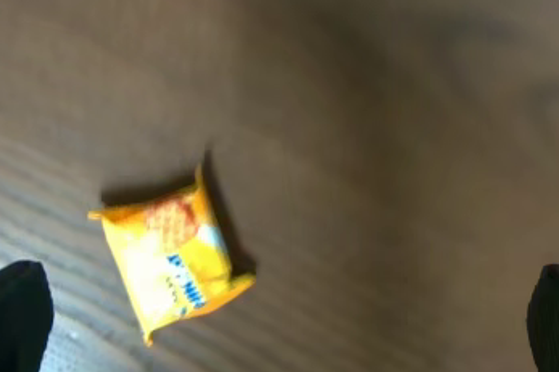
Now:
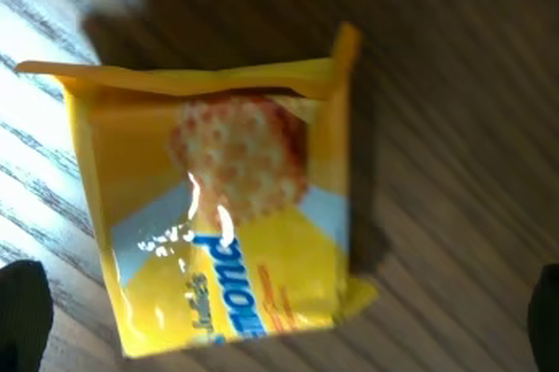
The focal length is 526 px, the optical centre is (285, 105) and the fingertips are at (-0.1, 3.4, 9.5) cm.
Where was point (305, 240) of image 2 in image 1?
[204, 248]
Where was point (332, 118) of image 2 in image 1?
[199, 196]
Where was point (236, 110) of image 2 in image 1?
[164, 204]
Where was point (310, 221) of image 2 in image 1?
[203, 240]
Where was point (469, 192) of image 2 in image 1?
[283, 225]
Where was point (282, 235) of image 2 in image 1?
[195, 249]
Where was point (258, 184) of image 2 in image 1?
[179, 230]
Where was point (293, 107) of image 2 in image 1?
[184, 199]
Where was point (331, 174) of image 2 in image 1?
[207, 218]
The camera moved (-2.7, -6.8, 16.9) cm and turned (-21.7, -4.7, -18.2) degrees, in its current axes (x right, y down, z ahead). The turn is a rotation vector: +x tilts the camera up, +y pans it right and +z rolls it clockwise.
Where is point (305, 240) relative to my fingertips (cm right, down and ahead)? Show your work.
Same point in image 1: (204, 248)
Lens distortion: small
Corrected for the turn = (204, 248) rotated by (21.7, 4.7, 18.2) degrees = (241, 23)
Disparity in y = 23 - 240 = -217 px
Pixels from centre = 23 - 105 = -82 px
Depth = (focal length * move down - pixels from centre * move ahead) / disparity = (526 * (-6.8) - (-82) * 16.9) / (-217) = (-3576.8 - (-1385.8)) / (-217) = -2191 / (-217) = 10.1 cm
Right of the camera = (x - centre x) * depth / focal length = (305 - 285) * 10.1 / 526 = 0.4 cm
Down from the camera = (y - centre y) * depth / focal length = (240 - 105) * 10.1 / 526 = 2.6 cm
From the fingertips = (right, down, depth) - fingertips = (0.4, 2.6, 10.1) - (-0.1, 3.4, 9.5) = (0.5, -0.8, 0.6) cm
Is that point where the fingertips would close? maybe
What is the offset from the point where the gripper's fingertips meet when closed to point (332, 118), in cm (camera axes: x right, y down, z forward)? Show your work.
Same point in image 1: (199, 196)
Lens distortion: small
Corrected for the turn = (199, 196) rotated by (21.7, 4.7, 18.2) degrees = (249, -27)
Disparity in y = -27 - 118 = -145 px
Pixels from centre = -27 - 105 = -132 px
Depth = (focal length * move down - pixels from centre * move ahead) / disparity = (526 * (-6.8) - (-132) * 16.9) / (-145) = (-3576.8 - (-2230.8)) / (-145) = -1346 / (-145) = 9.3 cm
Right of the camera = (x - centre x) * depth / focal length = (332 - 285) * 9.3 / 526 = 0.8 cm
Down from the camera = (y - centre y) * depth / focal length = (118 - 105) * 9.3 / 526 = 0.2 cm
From the fingertips = (right, down, depth) - fingertips = (0.8, 0.2, 9.3) - (-0.1, 3.4, 9.5) = (0.9, -3.2, -0.2) cm
Is that point where the fingertips would close? no
